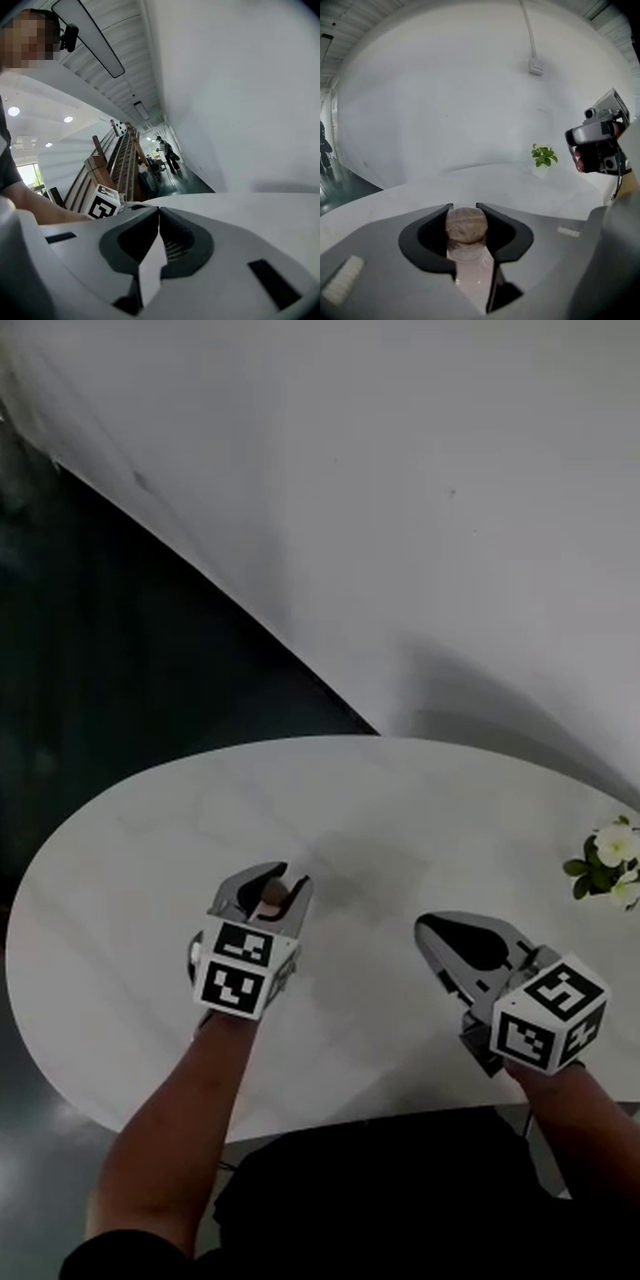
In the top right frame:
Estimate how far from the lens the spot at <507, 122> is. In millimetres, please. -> around 544 millimetres
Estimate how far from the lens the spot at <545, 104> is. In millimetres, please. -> around 489 millimetres
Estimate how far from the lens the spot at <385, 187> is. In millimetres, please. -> around 834 millimetres
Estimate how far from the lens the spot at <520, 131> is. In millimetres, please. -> around 555 millimetres
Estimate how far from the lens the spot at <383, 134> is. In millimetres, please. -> around 601 millimetres
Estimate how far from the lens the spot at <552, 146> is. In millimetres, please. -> around 568 millimetres
